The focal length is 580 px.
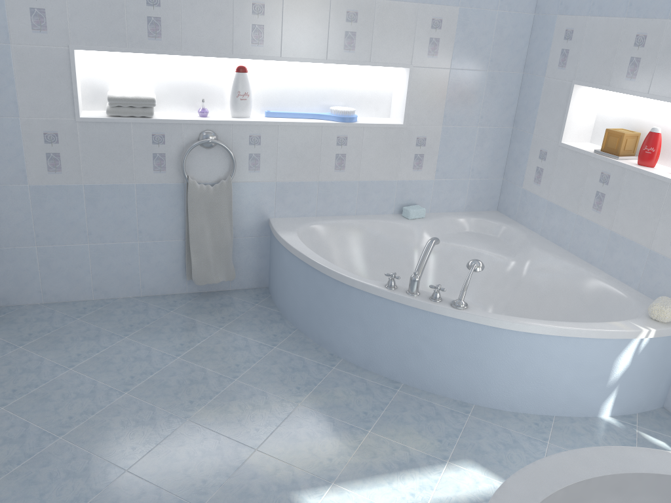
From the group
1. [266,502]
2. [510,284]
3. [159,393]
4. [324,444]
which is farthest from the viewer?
[510,284]

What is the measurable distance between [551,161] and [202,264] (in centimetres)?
208

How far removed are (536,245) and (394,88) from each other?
1.25m

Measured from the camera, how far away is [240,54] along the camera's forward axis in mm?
2988

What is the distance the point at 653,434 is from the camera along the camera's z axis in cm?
251

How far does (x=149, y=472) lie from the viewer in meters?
2.09

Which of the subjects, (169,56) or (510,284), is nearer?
(169,56)

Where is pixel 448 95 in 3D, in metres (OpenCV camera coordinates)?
(0.67, -0.92, 3.45)

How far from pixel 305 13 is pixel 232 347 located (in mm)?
1753

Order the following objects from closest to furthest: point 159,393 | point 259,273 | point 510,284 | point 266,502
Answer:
point 266,502
point 159,393
point 510,284
point 259,273

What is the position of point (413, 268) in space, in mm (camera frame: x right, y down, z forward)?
(468, 104, 3473)

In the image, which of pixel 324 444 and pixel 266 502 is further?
pixel 324 444

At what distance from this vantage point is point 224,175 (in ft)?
10.5

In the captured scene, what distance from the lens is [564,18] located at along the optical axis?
3189mm

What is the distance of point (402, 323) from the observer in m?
2.62

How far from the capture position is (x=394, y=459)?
225 centimetres

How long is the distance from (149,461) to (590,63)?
9.22 ft

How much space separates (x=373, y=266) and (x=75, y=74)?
1.89 m

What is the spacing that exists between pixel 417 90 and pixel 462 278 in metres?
1.13

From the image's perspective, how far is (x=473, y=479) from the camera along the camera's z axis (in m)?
2.18

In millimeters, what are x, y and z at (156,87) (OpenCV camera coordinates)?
(-953, -876, 3102)

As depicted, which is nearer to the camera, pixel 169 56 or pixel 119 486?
pixel 119 486

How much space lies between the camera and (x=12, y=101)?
275 centimetres
